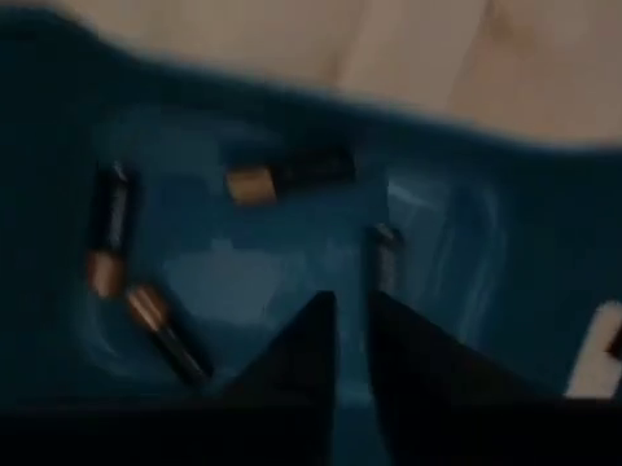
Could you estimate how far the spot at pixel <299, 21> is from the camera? 0.161 m.
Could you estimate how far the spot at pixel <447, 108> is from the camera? 0.176 m.
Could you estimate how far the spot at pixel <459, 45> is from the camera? 0.170 m.
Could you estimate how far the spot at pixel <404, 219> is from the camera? 0.183 m.
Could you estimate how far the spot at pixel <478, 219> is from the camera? 0.190 m.
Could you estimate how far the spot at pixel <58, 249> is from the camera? 0.162 m.
